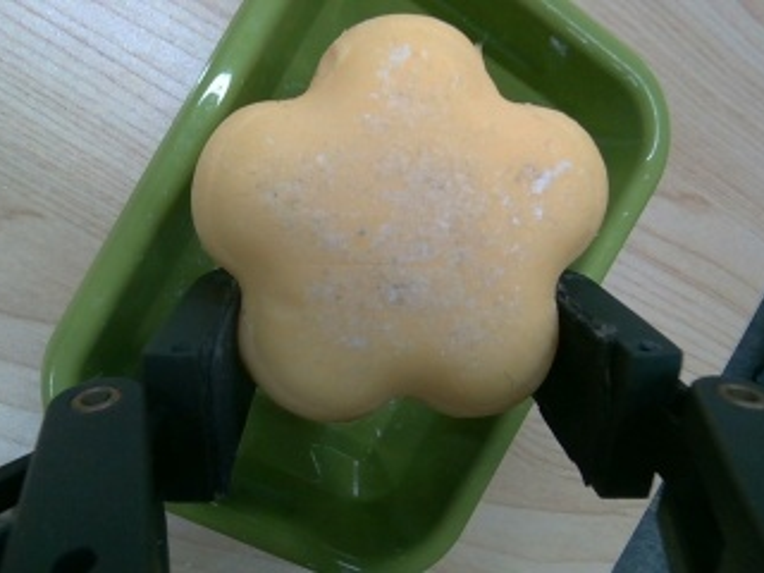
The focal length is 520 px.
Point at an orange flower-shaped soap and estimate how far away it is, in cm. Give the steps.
Pixel: (399, 194)
Endpoints: (236, 113), (550, 359)
Apparent size = √((550 - 236)² + (359 - 113)²) = 399 px
Real size ≈ 5.8 cm
Depth = focal length × real size / apparent size = 520 × 5.8 / 399 = 7.6 cm
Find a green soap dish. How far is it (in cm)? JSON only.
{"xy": [354, 495], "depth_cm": 12.9}
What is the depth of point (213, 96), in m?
0.091
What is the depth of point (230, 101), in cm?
9.2
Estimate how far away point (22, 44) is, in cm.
11.5
